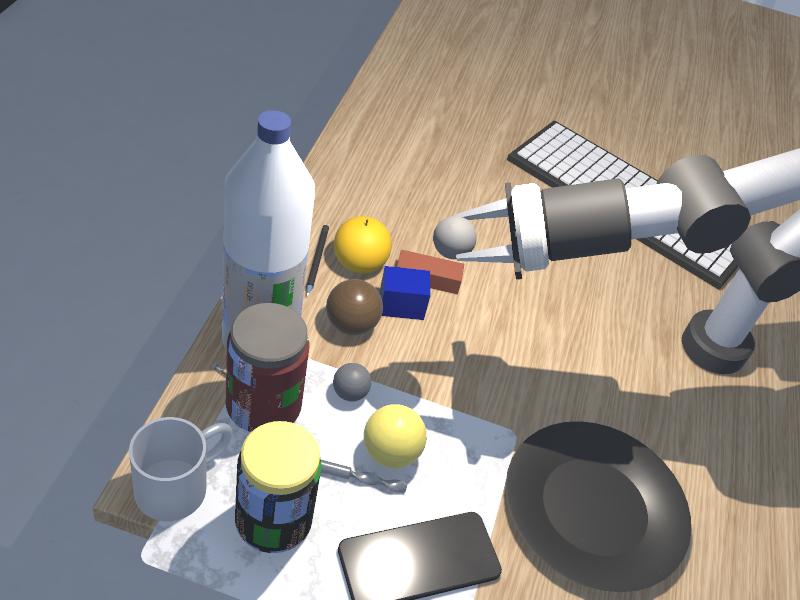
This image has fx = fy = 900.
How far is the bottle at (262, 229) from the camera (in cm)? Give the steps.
Actual size ~ 8.4 cm
Opposite edges: (224, 229), (310, 231)
Apparent size = sqrt((310 - 224)**2 + (231 - 229)**2) = 86 px
Distance from the camera = focal length * actual size / apparent size = 900 * 8.4 / 86 = 87.9 cm
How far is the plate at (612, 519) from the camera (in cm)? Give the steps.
Actual size ~ 19.9 cm
Opposite edges: (526, 440), (671, 573)
Apparent size = sqrt((671 - 526)**2 + (573 - 440)**2) = 197 px
Distance from the camera = focal length * actual size / apparent size = 900 * 19.9 / 197 = 90.9 cm
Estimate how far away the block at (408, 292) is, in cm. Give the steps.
Actual size ~ 6.0 cm
Opposite edges: (380, 290), (430, 295)
Apparent size = sqrt((430 - 380)**2 + (295 - 290)**2) = 50 px
Distance from the camera = focal length * actual size / apparent size = 900 * 6.0 / 50 = 108.0 cm
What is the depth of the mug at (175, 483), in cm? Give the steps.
Actual size ~ 9.8 cm
Opposite edges: (171, 520), (183, 419)
Apparent size = sqrt((183 - 171)**2 + (520 - 419)**2) = 102 px
Distance from the camera = focal length * actual size / apparent size = 900 * 9.8 / 102 = 86.5 cm
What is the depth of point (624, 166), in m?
1.356
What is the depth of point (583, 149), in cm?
136.9
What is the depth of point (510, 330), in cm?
112.0
